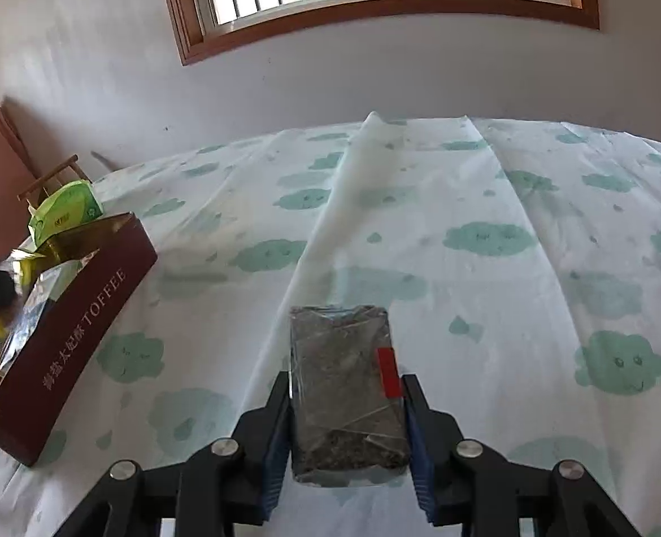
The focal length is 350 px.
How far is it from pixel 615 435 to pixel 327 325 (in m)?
0.143

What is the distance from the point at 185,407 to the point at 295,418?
0.105 meters

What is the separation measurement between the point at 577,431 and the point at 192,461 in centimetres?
15.4

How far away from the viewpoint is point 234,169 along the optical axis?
457mm

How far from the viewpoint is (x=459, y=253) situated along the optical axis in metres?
0.228

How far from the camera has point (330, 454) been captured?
0.287 ft

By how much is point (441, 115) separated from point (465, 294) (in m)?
1.079

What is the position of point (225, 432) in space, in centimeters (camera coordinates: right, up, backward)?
(-5.3, -8.1, -15.3)

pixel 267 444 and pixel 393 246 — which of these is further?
pixel 393 246

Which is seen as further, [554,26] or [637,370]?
[554,26]

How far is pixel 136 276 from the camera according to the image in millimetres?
277

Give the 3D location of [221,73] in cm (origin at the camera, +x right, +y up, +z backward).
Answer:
(-43.0, 76.3, -115.3)

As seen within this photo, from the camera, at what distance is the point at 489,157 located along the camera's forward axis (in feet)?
1.126

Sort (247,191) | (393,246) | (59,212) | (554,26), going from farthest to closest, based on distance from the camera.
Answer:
(554,26), (59,212), (247,191), (393,246)

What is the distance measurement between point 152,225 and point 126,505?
38.5 cm

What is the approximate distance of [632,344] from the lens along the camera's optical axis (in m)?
0.137

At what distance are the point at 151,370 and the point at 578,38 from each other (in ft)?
4.524

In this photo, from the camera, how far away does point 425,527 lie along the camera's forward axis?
10.2cm

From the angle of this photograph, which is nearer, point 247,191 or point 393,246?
point 393,246

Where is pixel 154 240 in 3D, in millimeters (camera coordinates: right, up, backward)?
(-193, 33, -345)

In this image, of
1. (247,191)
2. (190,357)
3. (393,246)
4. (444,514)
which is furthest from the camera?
(247,191)

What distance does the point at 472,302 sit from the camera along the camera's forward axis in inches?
7.50

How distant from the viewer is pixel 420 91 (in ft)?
3.424
